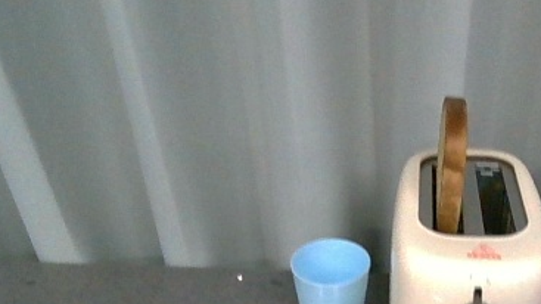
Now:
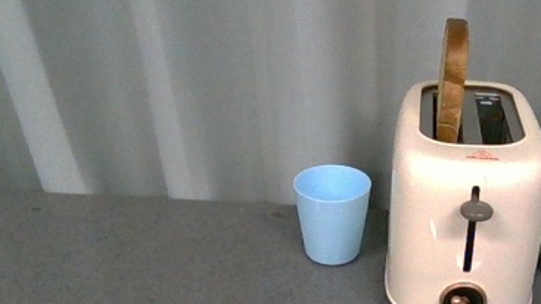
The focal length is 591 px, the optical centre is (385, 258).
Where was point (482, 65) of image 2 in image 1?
[482, 131]
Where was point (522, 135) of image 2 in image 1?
[524, 221]
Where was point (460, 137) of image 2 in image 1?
[461, 226]
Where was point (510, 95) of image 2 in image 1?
[512, 167]
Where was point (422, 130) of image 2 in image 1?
[421, 218]
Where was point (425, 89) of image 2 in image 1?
[424, 161]
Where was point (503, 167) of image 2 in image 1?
[505, 266]
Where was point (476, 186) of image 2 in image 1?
[479, 287]
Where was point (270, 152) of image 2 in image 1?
[267, 219]
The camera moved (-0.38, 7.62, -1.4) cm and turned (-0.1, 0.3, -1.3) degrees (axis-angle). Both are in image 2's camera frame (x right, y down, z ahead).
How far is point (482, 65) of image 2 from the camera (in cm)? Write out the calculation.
Same point in image 1: (482, 131)
Lens distortion: small
Corrected for the turn = (482, 131) rotated by (0.1, -0.3, 1.3) degrees = (482, 132)
Disparity in y = 132 - 65 = 67 px
Pixels from centre = 132 - 258 = -126 px
Depth = (focal length * move down - pixels from centre * move ahead) / disparity = (591 * 7.62 - (-126) * (-1.4)) / 67 = (4503.42 - 176.4) / 67 = 4327.02 / 67 = 64.6 cm
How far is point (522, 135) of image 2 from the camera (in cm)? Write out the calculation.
Same point in image 1: (524, 221)
Lens distortion: small
Corrected for the turn = (524, 221) rotated by (0.1, -0.3, 1.3) degrees = (522, 223)
Disparity in y = 223 - 135 = 88 px
Pixels from centre = 223 - 258 = -35 px
Depth = (focal length * move down - pixels from centre * move ahead) / disparity = (591 * 7.62 - (-35) * (-1.4)) / 88 = (4503.42 - 49) / 88 = 4454.42 / 88 = 50.6 cm
